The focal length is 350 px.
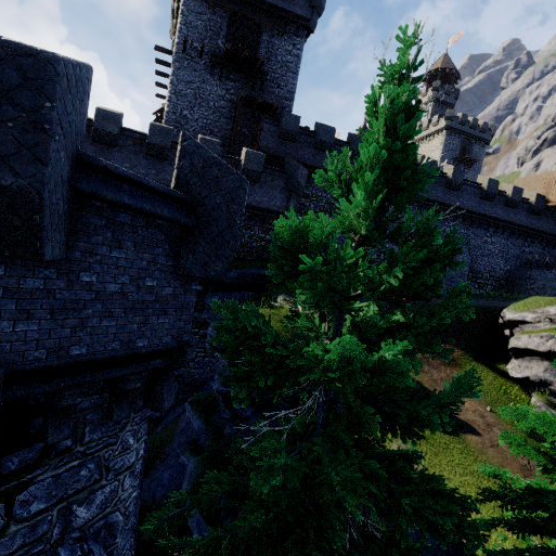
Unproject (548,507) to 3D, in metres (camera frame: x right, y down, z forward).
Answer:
(4.98, 4.27, 6.49)

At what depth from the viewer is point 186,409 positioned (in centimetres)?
1793

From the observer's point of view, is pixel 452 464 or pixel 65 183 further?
pixel 452 464

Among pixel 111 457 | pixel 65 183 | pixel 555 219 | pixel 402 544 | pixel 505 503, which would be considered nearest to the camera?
pixel 65 183

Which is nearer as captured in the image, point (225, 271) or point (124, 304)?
point (124, 304)

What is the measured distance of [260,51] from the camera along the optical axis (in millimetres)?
28385

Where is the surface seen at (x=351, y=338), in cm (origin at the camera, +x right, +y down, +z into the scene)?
(83, 71, 400)

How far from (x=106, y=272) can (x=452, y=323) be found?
818 inches

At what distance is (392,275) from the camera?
17.3 ft

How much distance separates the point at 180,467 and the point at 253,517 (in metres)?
13.8

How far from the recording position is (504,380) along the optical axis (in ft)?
59.3

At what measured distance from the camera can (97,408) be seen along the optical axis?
5.25 metres

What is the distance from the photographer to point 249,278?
69.6 ft

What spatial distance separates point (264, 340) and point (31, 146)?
12.2ft

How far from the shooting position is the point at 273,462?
4.20 meters

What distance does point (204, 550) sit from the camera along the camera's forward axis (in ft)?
14.0

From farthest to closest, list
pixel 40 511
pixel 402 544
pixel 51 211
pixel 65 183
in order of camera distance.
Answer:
pixel 402 544, pixel 40 511, pixel 65 183, pixel 51 211

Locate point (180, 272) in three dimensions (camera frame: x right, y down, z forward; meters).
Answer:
(-1.65, -0.07, 5.73)

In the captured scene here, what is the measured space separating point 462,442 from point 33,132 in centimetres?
1463

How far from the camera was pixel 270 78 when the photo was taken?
94.8ft

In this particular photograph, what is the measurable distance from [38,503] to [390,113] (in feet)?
25.3

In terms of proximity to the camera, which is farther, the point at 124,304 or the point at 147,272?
the point at 147,272

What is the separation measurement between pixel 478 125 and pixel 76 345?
269ft
